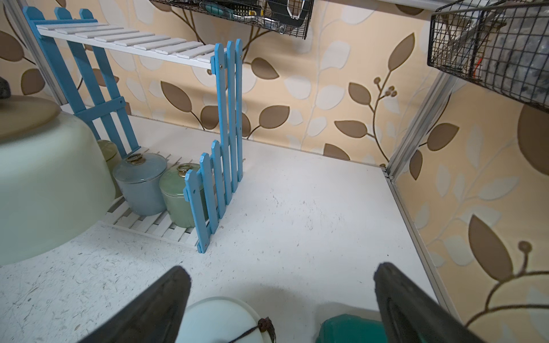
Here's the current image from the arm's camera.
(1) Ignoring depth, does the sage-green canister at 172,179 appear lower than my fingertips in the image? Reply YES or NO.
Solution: NO
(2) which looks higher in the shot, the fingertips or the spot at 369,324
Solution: the fingertips
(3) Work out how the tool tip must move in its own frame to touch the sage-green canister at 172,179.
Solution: left 0.182 m; down 0.073 m; forward 0.217 m
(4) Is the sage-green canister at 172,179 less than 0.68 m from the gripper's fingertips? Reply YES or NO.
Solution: YES
